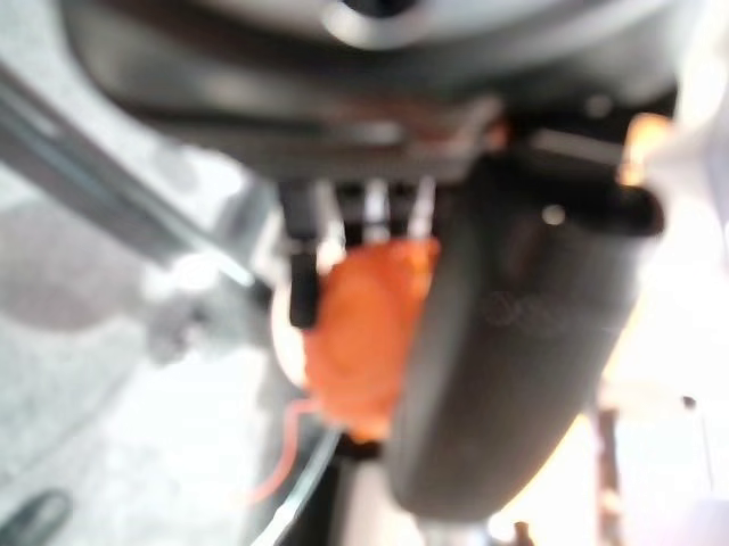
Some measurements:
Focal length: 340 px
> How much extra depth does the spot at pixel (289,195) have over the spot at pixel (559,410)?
0.062m
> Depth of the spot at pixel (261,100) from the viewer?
0.051m
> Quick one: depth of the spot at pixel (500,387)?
0.064m
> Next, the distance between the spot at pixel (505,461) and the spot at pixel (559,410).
0.017m
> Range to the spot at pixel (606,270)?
0.052m
